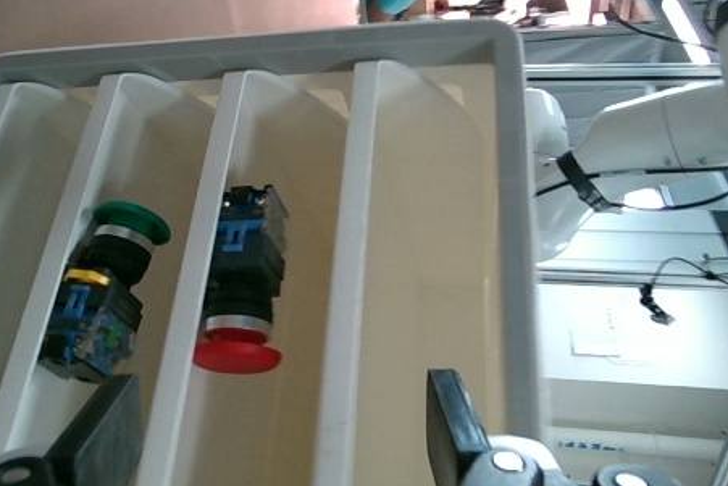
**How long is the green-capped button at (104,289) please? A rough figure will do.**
Approximately 0.08 metres

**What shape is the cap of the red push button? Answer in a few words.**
round, like a mushroom head

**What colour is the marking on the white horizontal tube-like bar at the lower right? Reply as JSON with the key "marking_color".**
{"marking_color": "blue"}

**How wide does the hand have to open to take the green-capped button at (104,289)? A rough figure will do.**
Approximately 0.04 metres

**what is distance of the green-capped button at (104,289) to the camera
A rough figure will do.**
Approximately 0.27 metres

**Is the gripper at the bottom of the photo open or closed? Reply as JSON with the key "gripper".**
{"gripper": "open"}

